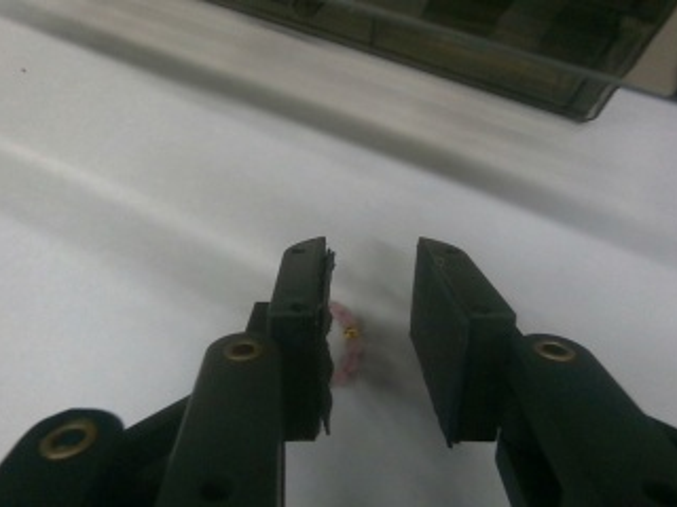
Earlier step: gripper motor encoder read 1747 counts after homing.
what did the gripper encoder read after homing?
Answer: The gripper encoder read 1747 counts after homing.
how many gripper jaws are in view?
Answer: two
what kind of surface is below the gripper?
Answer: a plain white or pale grey surface
Judging from the image, how far is the gold-coloured bead at x=350, y=336 from point x=269, y=172, in centimeters?
Answer: Around 6.1 cm
How much distance lies between point x=113, y=62 and point x=642, y=182, point to point, in centimeters?
Answer: Around 19.1 cm
need distance point x=121, y=100 to point x=216, y=239
Use centimeters.
Answer: Around 7.0 cm
Let me know the depth of the gold-coloured bead at x=350, y=336. Use centimeters.
Answer: Around 12.3 cm
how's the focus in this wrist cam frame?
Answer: soft and a bit blurry
